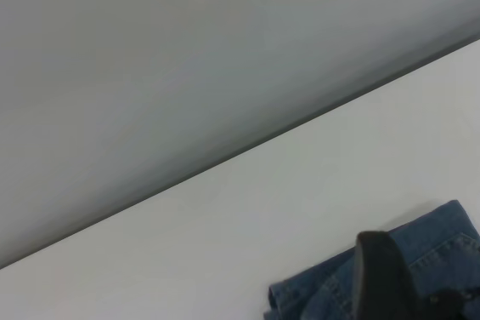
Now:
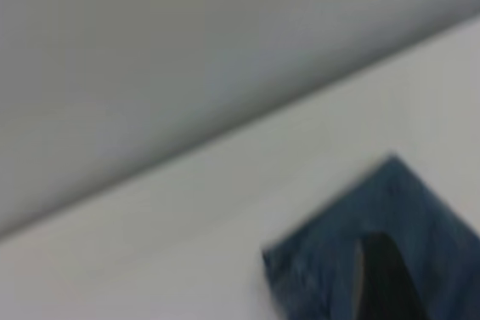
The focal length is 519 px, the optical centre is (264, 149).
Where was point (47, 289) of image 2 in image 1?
out of view
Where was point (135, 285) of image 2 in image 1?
out of view
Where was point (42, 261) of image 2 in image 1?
out of view
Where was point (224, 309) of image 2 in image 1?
out of view
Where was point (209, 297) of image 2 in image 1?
out of view
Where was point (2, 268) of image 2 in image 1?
out of view
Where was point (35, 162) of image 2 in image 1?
out of view
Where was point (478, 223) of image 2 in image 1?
out of view
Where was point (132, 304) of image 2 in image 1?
out of view
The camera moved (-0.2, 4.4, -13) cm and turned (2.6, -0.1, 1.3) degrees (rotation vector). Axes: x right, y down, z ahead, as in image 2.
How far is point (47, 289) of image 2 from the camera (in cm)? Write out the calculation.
Same point in image 1: out of view, so can't triangulate
Depth ≈ 48.1 cm
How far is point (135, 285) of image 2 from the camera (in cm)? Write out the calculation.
Same point in image 1: out of view, so can't triangulate
Depth ≈ 47.2 cm
